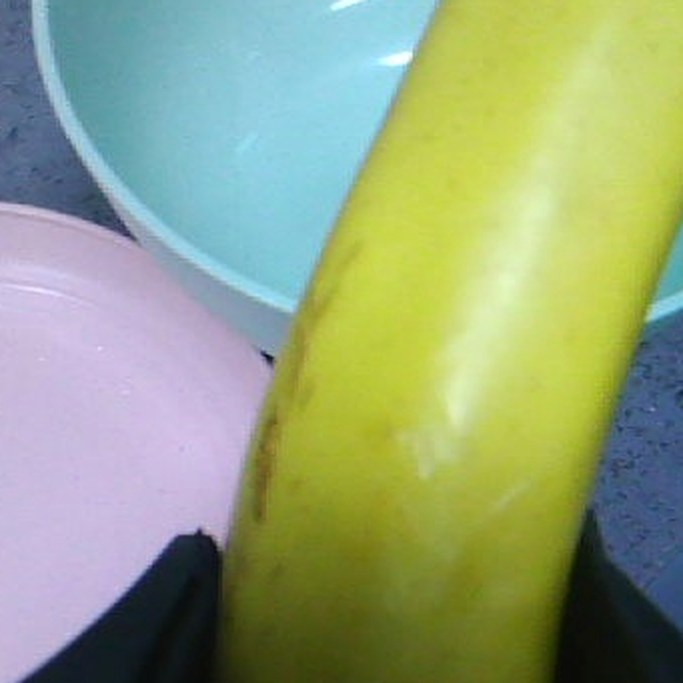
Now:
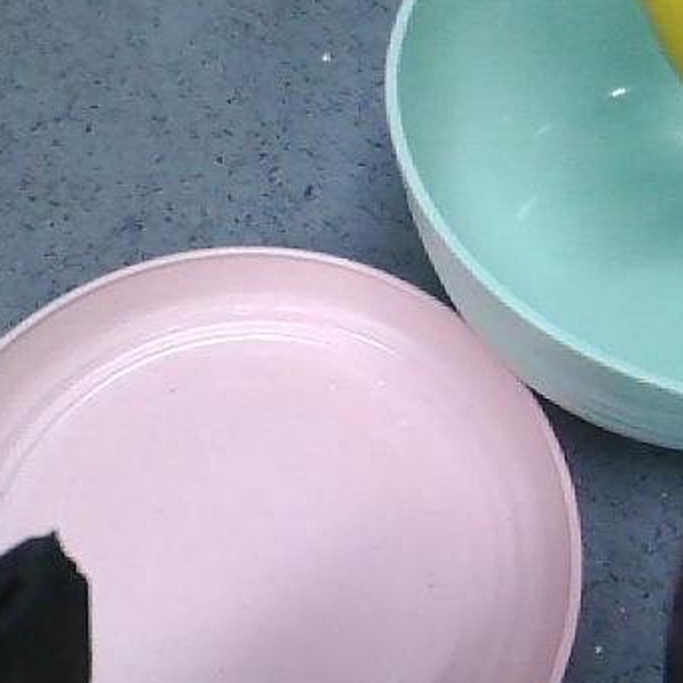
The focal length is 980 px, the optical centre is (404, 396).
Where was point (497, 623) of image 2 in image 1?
hidden
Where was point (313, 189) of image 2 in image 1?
[19, 131]
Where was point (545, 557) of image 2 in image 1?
hidden
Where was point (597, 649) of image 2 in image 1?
hidden
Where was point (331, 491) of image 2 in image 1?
[42, 475]
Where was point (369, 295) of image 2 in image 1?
[74, 248]
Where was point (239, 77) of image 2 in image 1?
out of view
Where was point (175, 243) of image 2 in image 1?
out of view
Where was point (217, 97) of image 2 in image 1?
out of view
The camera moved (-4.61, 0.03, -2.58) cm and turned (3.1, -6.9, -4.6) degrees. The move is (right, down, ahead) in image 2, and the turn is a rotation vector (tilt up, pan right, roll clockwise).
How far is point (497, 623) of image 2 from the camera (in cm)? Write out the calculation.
Same point in image 1: hidden, so can't triangulate
Depth ≈ 28.4 cm
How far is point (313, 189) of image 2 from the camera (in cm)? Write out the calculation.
Same point in image 1: (19, 131)
Lens distortion: small
Corrected for the turn = (19, 131) rotated by (-3.1, 6.9, 4.6) degrees = (173, 172)
Shift in x = 173 - 313 = -140 px
Pixels from centre = 173 - 404 = -231 px
Depth = (focal length * move right - pixels from centre * move ahead) / shift = (980 * (-4.61) - (-231) * (-2.58)) / (-140) = (-4517.8 - 595.98) / (-140) = -5113.78 / (-140) = 36.5 cm
